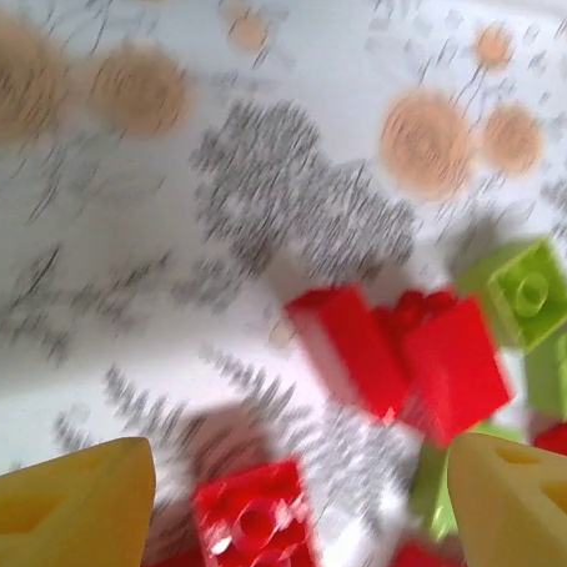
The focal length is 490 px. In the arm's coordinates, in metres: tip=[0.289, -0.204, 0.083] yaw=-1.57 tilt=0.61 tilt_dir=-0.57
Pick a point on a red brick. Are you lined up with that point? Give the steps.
Red brick: at (257, 522)
Where the gripper would land if it went straight down: (225, 396)
Error right in the picture ≈ 0.005 m
Error up in the picture ≈ -0.034 m
Picture right, in the arm's axes = (cos(yaw), sin(yaw)) = (cos(-1.57), sin(-1.57)) = (0.001, -1.000)
Picture up, in the arm's axes = (-sin(yaw), cos(yaw)) = (1.000, 0.001)
Move = error right × picture right + error up × picture up = 0.005 × (0.001, -1.000) + (-0.034) × (1.000, 0.001) = (-0.034, -0.005) m
New position = tip + move = (0.289, -0.204) + (-0.034, -0.005) = (0.255, -0.209) m
Distance to move = √((-0.034)² + (-0.005)²) = 0.034 m
Lined up (within 0.02 m)? 0.034 ≥ 0.02, so no
